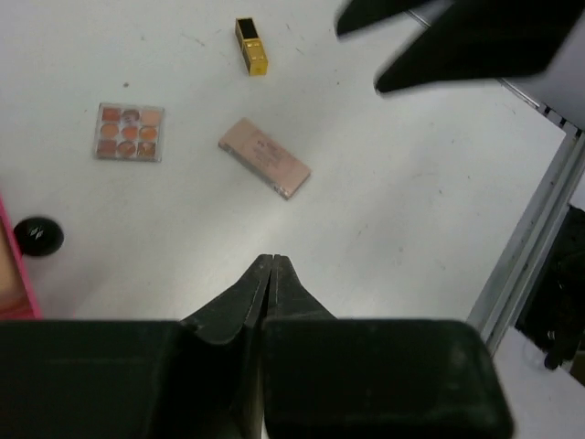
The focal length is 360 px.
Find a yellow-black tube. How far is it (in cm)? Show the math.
Location: (250, 46)
Edge pixels: (241, 18), (261, 75)
Size in pixels = sqrt((261 - 241)^2 + (75 - 18)^2) = 60 px
True size: about 7.9 cm
Distance = focal length * true size / size in pixels = 360 * 7.9 / 60 = 47.4 cm
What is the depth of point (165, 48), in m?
0.451
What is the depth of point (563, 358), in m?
0.401
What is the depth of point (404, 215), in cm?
43.2
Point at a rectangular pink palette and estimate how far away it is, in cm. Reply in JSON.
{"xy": [264, 170], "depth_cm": 40.8}
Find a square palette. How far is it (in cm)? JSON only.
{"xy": [129, 131], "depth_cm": 40.2}
